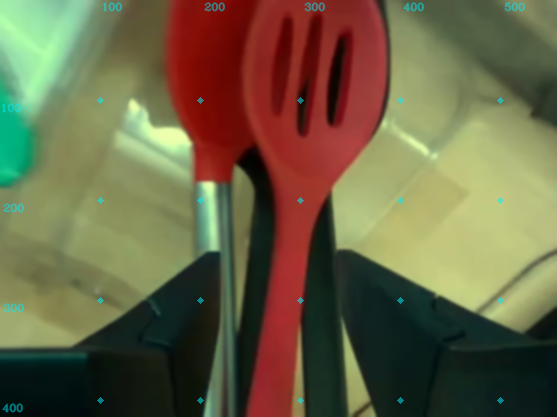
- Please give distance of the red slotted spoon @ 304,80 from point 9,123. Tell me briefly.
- approx 104 millimetres
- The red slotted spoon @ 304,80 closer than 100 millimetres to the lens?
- no
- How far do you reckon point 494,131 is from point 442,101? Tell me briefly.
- My estimate is 36 millimetres.
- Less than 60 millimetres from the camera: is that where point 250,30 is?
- no
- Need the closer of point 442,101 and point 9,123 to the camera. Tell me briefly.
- Closer: point 9,123
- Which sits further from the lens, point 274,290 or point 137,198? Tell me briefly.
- Point 137,198 is the more distant one.
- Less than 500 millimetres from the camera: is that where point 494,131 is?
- yes
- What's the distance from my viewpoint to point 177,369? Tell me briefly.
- That's 61 millimetres.
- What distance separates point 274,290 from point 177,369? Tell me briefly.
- About 81 millimetres.
